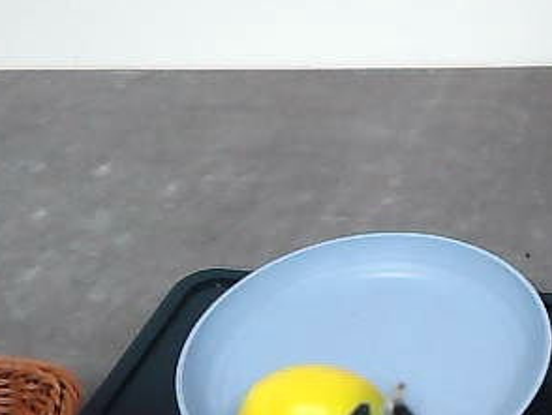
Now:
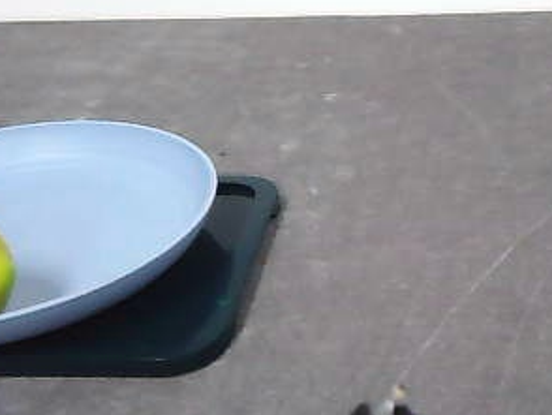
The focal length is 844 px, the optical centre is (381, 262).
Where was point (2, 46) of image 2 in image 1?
[299, 101]
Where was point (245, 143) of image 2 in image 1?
[547, 243]
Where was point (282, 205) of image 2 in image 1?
out of view
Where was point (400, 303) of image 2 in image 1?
out of view
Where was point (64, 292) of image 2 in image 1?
out of view
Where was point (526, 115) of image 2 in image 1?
out of view
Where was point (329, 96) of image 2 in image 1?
out of view
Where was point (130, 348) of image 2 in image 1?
out of view
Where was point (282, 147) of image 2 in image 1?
out of view
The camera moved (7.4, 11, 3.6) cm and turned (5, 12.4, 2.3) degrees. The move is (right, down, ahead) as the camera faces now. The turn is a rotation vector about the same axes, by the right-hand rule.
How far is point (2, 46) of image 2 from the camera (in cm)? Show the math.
Same point in image 1: (299, 101)
Lens distortion: small
Corrected for the turn = (299, 101) rotated by (-5, -12.4, -2.3) degrees = (105, 178)
Parallax in y = 178 - 46 = 132 px
Pixels from centre = 178 - 262 = -84 px
Depth = (focal length × move down - pixels from centre × move ahead) / parallax = (844 × 11 - (-84) × 3.6) / 132 = (9284 - (-302.4)) / 132 = 9586.4 / 132 = 72.6 cm
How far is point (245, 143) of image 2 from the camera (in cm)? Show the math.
Same point in image 1: (547, 243)
Lens distortion: small
Corrected for the turn = (547, 243) rotated by (-5, -12.4, -2.3) degrees = (363, 314)
Parallax in y = 314 - 143 = 171 px
Pixels from centre = 314 - 262 = 52 px
Depth = (focal length × move down - pixels from centre × move ahead) / parallax = (844 × 11 - 52 × 3.6) / 171 = (9284 - 187.2) / 171 = 9096.8 / 171 = 53.2 cm
